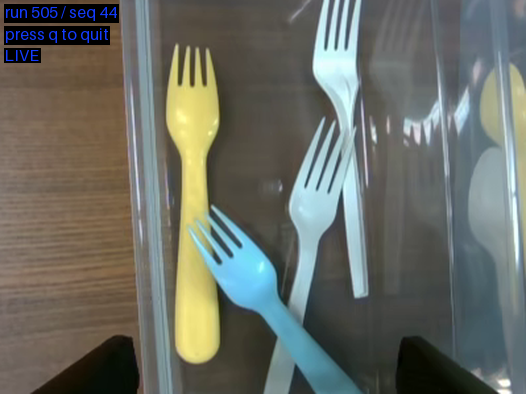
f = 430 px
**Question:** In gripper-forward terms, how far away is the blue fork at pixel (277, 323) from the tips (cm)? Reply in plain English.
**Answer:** About 9.7 cm.

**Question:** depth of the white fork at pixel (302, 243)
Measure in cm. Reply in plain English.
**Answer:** The depth is 23.6 cm.

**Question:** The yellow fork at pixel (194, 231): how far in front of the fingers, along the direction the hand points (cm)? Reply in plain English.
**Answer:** Close to 10.5 cm.

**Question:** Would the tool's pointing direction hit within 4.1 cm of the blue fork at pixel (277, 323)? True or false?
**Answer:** False

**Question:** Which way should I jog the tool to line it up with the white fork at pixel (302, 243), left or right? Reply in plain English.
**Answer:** Looks like right.

